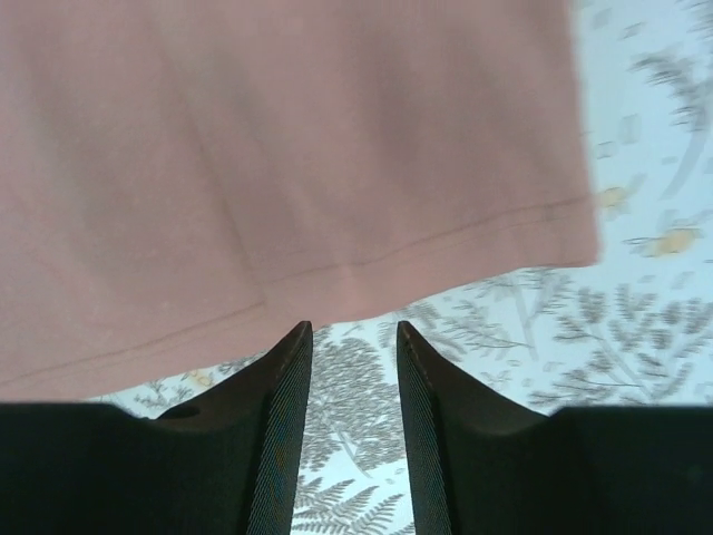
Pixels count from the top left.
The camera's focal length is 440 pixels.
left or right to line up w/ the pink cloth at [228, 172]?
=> Left, judging by the image.
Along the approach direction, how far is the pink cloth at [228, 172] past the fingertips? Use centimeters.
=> Approx. 6.8 centimeters.
